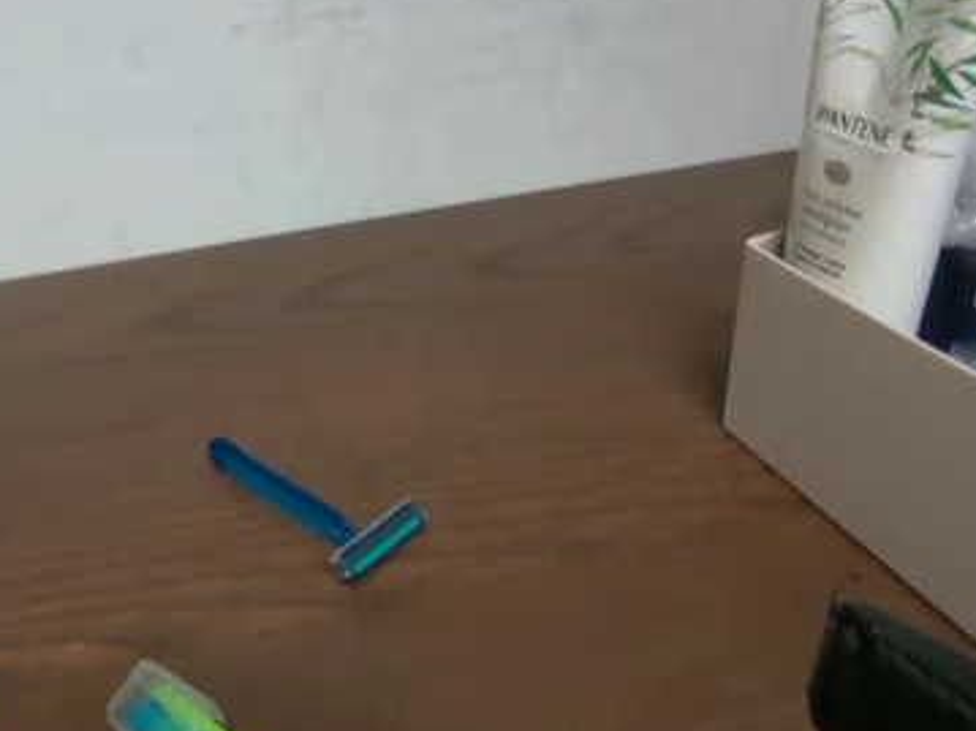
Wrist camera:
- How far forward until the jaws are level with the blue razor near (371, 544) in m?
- Approx. 0.20 metres.
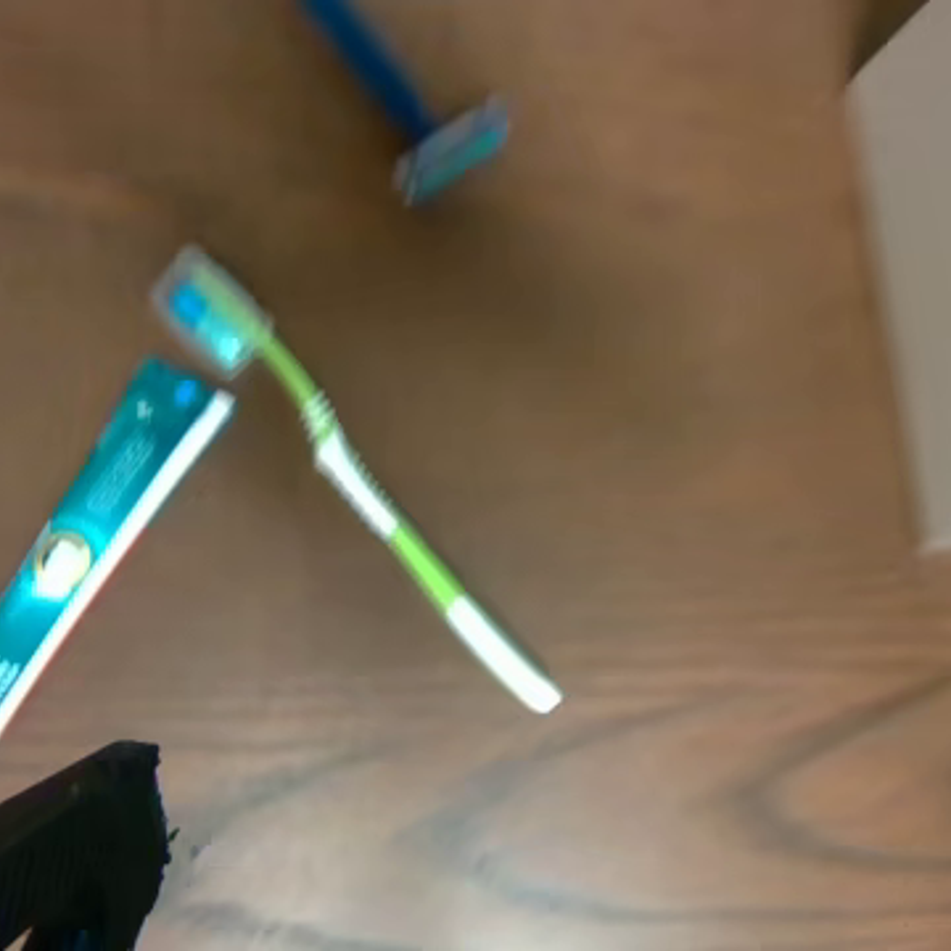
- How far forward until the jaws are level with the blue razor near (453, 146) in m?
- Approx. 0.25 metres.
